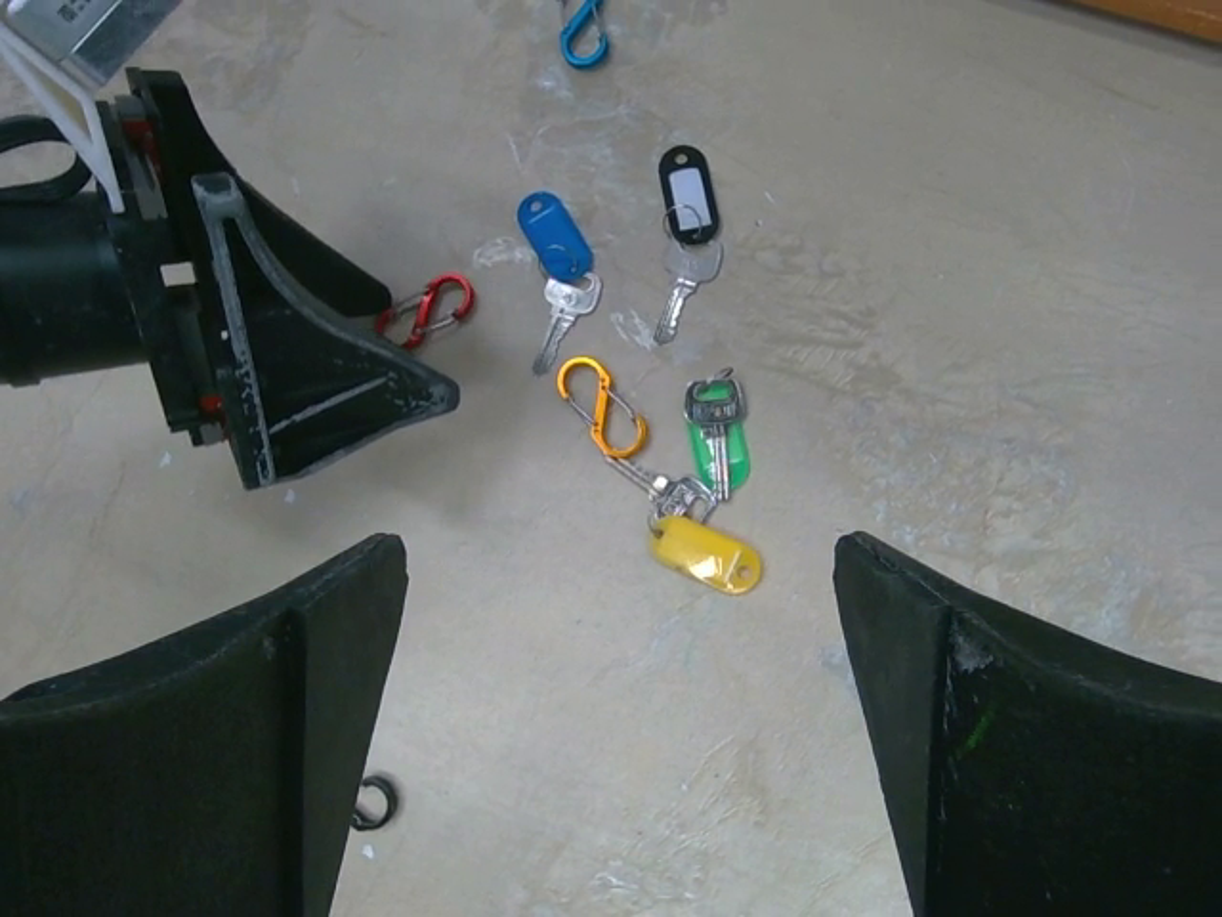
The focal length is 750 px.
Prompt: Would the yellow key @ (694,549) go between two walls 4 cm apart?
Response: Yep.

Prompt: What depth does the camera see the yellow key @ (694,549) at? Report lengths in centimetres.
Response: Looks like 31.7 cm.

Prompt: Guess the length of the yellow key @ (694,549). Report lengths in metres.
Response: Probably 0.049 m.

